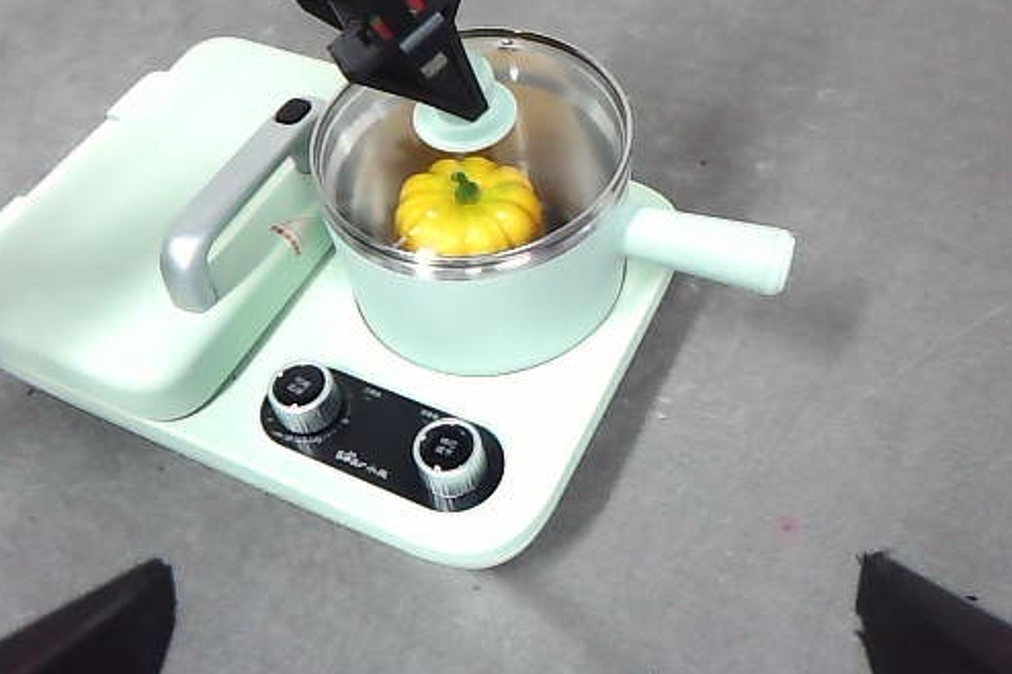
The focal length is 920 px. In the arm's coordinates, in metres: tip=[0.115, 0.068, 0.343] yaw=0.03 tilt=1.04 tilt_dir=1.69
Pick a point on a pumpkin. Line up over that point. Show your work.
Pumpkin: at (468, 209)
Going straight down, the gripper lands: below the picture
Offset right in the picture ≈ -0.056 m
Offset up in the picture ≈ 0.308 m
Picture right, in the arm's axes = (cos(yaw), sin(yaw)) = (cos(0.03), sin(0.03)) = (1.000, 0.030)
Picture up, in the arm's axes = (-sin(yaw), cos(yaw)) = (-0.030, 1.000)
Move = offset right × picture right + offset up × picture up = -0.056 × (1.000, 0.030) + 0.308 × (-0.030, 1.000) = (-0.065, 0.306) m
Target = tip + move = (0.115, 0.068) + (-0.065, 0.306) = (0.050, 0.374) m
Distance to move = √((-0.065)² + 0.306²) = 0.313 m
Lined up already (within 0.02 m)? 0.313 ≥ 0.02, so no
